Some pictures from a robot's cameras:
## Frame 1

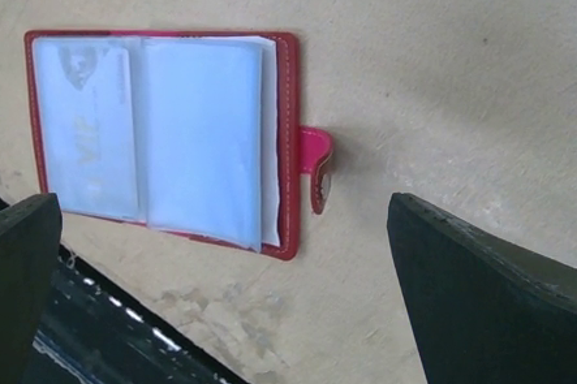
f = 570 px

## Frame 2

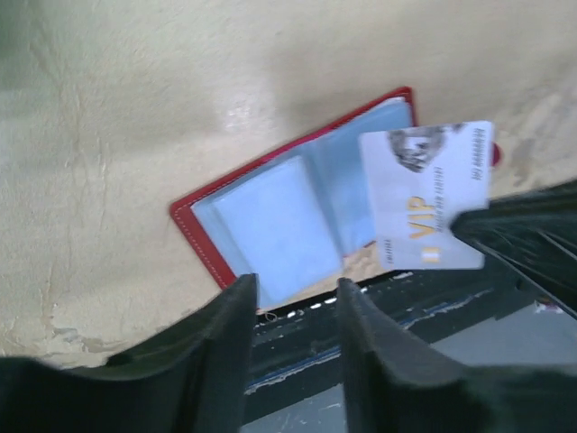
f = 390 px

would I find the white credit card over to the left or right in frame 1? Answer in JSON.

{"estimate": "left"}

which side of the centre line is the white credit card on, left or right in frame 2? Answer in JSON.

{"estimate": "right"}

